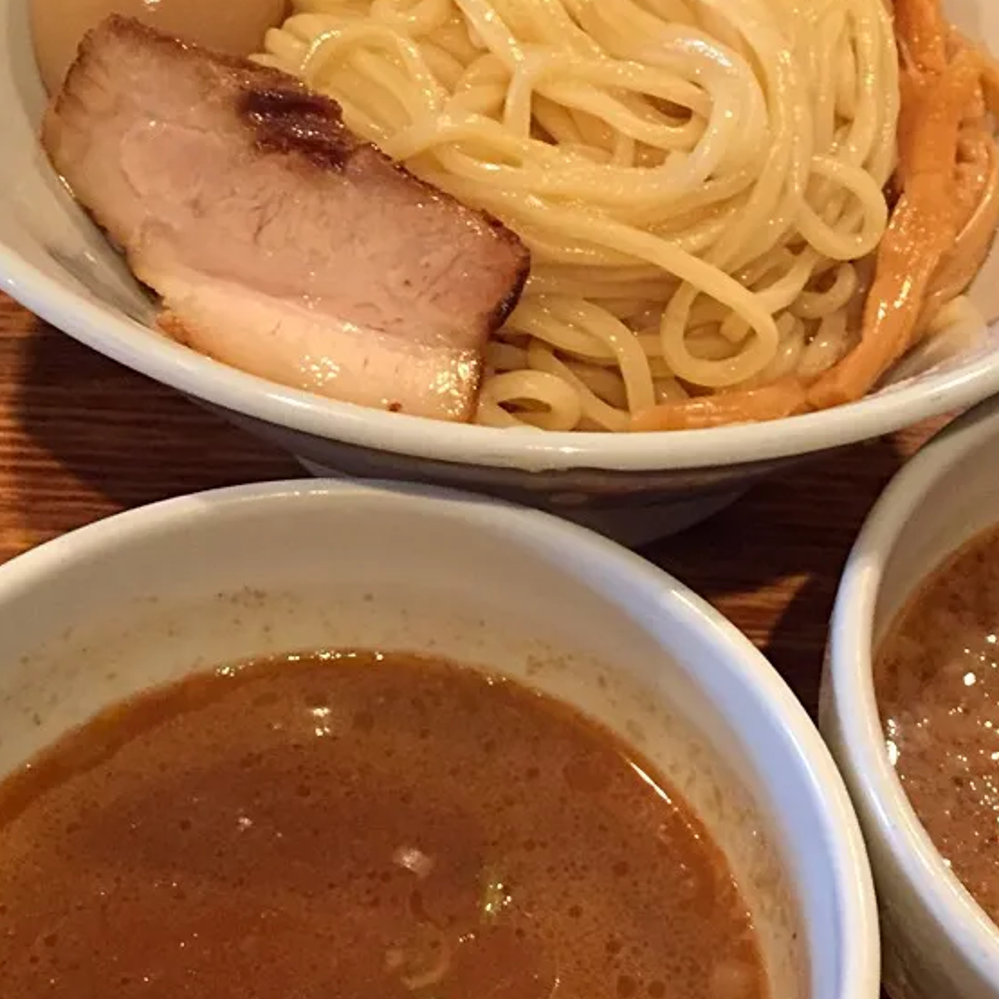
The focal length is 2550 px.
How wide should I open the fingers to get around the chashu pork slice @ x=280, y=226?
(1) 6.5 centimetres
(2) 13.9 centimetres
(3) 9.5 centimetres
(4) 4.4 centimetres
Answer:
(4) 4.4 centimetres
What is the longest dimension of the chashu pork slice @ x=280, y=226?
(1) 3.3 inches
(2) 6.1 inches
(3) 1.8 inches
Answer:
(1) 3.3 inches
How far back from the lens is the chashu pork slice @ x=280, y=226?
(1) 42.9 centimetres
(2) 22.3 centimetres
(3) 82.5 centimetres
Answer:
(1) 42.9 centimetres
